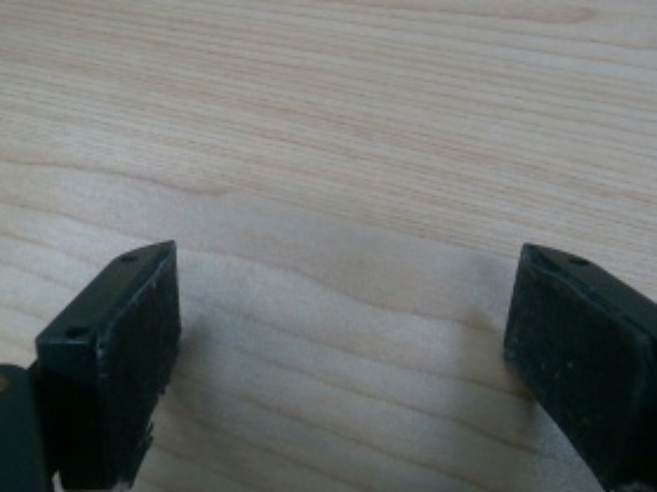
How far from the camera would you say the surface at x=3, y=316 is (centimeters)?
10.5 centimeters
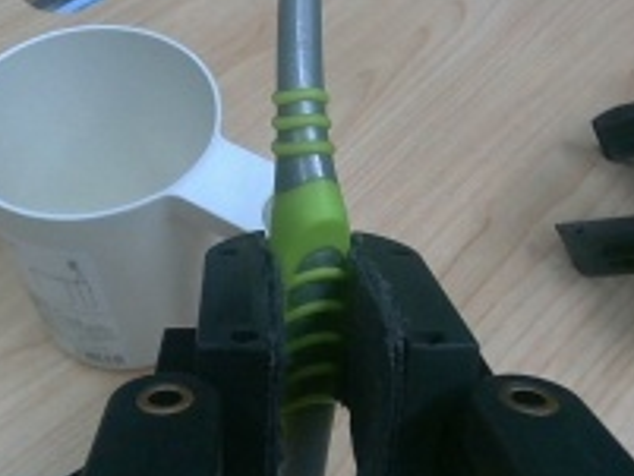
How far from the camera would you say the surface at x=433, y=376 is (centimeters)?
7.9 centimeters
